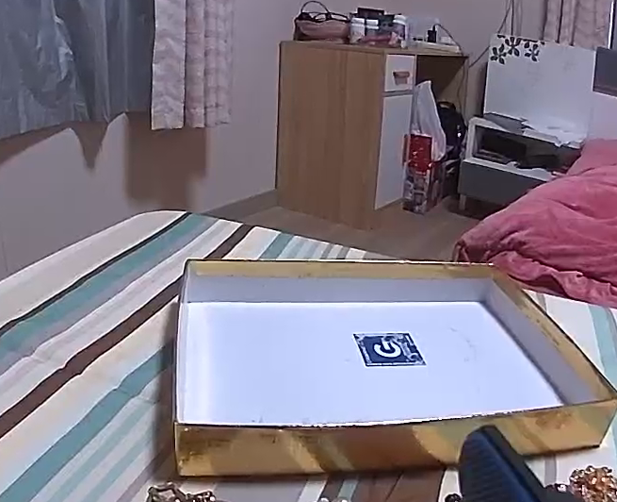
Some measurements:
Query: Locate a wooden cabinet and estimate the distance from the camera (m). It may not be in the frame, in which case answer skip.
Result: <339, 122>, 2.329 m
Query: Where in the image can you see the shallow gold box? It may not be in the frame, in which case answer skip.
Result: <396, 449>
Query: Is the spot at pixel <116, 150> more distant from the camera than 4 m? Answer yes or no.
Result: No.
